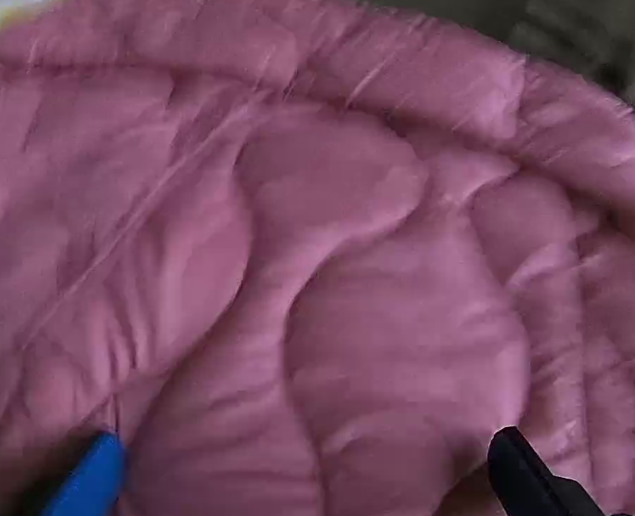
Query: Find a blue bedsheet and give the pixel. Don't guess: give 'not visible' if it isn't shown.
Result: not visible
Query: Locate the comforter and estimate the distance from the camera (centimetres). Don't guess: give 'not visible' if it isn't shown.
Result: x=305, y=272, 13.7 centimeters
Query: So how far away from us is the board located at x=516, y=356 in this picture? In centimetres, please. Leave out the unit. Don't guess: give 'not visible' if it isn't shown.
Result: not visible
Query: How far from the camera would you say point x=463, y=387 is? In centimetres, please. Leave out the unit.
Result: 11.6
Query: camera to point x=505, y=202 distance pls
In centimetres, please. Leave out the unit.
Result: 18.2
